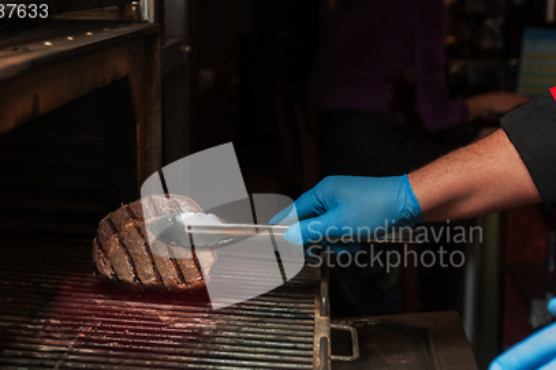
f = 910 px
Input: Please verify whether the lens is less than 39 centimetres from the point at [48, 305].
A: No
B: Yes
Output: A
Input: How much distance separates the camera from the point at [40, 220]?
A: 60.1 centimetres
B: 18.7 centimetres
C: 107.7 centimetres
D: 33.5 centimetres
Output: C
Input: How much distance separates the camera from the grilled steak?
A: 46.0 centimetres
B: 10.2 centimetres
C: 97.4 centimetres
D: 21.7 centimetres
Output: C
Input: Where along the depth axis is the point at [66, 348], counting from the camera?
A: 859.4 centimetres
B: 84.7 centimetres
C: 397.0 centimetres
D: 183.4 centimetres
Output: B
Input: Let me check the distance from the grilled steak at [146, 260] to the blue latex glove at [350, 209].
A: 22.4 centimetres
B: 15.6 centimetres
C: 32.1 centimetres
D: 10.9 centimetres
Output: A
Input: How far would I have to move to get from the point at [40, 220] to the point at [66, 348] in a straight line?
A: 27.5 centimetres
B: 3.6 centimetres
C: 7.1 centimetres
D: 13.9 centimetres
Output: A
